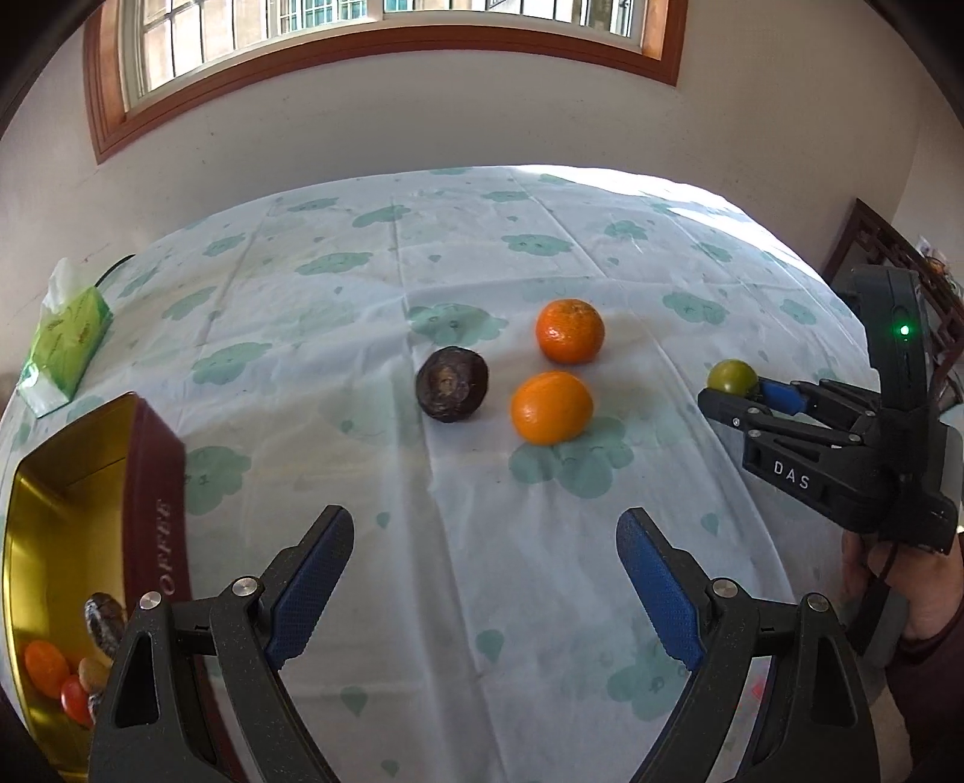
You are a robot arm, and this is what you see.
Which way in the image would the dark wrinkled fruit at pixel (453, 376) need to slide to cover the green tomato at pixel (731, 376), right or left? right
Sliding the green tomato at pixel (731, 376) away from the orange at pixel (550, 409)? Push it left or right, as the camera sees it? right
